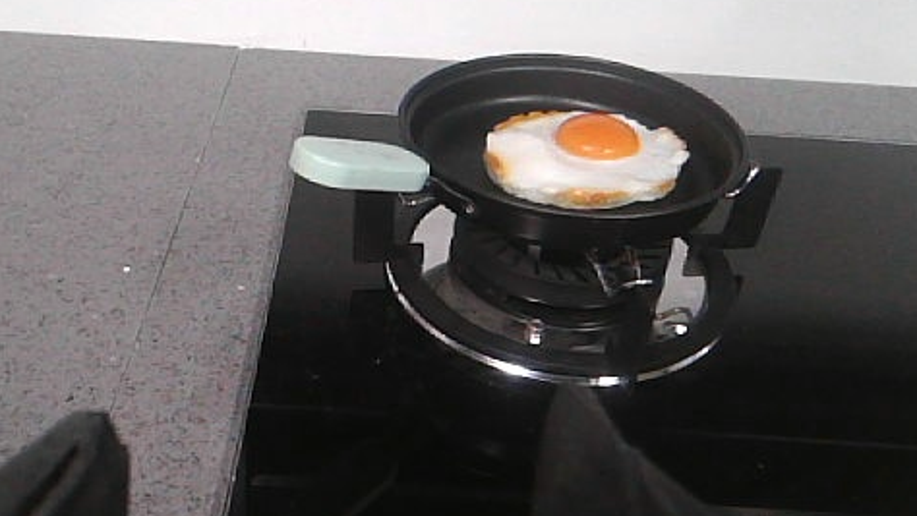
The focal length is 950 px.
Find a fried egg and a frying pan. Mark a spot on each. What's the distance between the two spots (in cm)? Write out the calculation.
Fried egg: at (552, 157), depth ≈ 45.7 cm
Frying pan: at (449, 113), depth ≈ 50.0 cm
Difference across the image ≈ 5.3 cm
Depth difference = 50.0 - 45.7 = 4.3 cm
Straight-line distance = sqrt(difference across the image^2 + depth difference^2) = sqrt(5.3^2 + 4.3^2) = 6.8 cm
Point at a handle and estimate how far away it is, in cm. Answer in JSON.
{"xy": [327, 161], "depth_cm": 36.2}
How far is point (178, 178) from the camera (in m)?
0.58
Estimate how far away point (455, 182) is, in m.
0.41
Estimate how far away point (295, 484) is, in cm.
38.8
